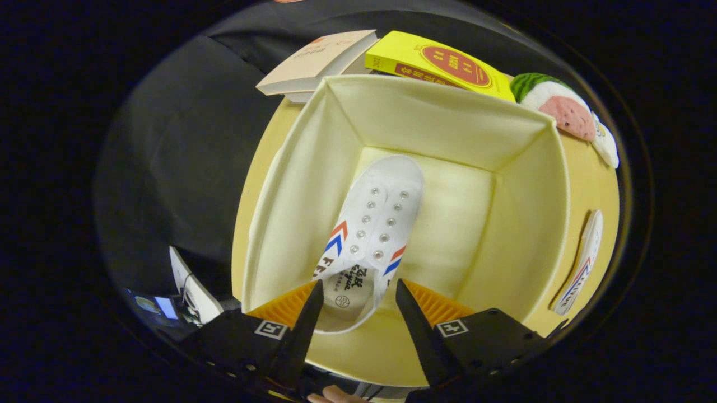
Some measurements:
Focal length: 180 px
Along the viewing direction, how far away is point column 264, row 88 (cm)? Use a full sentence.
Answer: The camera sees point column 264, row 88 at a depth of 22.3 cm.
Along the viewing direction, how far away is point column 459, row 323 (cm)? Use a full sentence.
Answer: The camera sees point column 459, row 323 at a depth of 6.0 cm.
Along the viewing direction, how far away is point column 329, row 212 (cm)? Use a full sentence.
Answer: The camera sees point column 329, row 212 at a depth of 19.8 cm.
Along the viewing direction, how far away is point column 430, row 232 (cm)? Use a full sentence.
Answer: The camera sees point column 430, row 232 at a depth of 21.6 cm.
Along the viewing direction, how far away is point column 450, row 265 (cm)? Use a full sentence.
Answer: The camera sees point column 450, row 265 at a depth of 20.2 cm.
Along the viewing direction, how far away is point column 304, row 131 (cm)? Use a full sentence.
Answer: The camera sees point column 304, row 131 at a depth of 12.4 cm.
